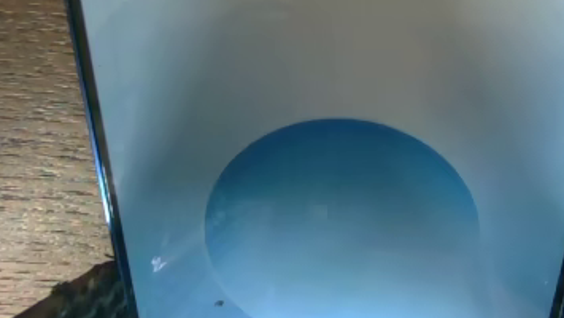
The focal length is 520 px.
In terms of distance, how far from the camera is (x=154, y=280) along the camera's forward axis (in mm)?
88

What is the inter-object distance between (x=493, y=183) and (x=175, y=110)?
4.5 cm

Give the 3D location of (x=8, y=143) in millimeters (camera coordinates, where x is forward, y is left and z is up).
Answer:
(96, 46, 3)

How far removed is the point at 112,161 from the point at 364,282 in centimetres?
4.2

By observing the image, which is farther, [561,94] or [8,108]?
[8,108]

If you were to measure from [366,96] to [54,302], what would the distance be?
53mm

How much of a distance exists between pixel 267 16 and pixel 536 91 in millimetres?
36

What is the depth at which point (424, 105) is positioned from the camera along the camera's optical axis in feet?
0.217

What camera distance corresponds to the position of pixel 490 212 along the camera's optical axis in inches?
2.86

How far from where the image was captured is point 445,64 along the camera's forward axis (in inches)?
2.49

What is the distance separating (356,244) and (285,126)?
0.073 feet

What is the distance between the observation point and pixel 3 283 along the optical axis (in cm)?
11.2

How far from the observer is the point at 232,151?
2.92 inches

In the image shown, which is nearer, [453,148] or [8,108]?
[453,148]

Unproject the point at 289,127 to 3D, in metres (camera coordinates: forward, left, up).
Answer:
(0.071, -0.001, 0.004)

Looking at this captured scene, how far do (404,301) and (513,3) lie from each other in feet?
0.162

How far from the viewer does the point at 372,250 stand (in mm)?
79

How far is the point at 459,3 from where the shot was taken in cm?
6.0

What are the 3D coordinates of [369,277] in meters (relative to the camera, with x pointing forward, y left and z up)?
(0.082, -0.014, -0.019)

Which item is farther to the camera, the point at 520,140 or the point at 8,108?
the point at 8,108

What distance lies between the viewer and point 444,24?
61 mm
